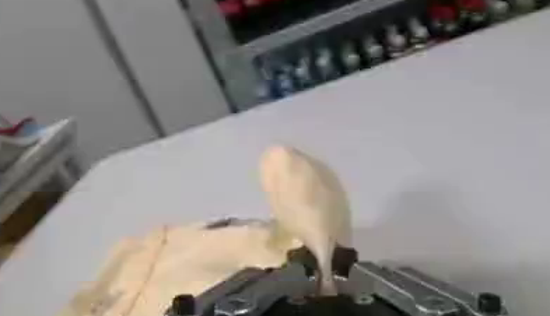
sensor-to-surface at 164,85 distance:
210.7 centimetres
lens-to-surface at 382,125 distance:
46.5 centimetres
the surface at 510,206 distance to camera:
29.9 centimetres
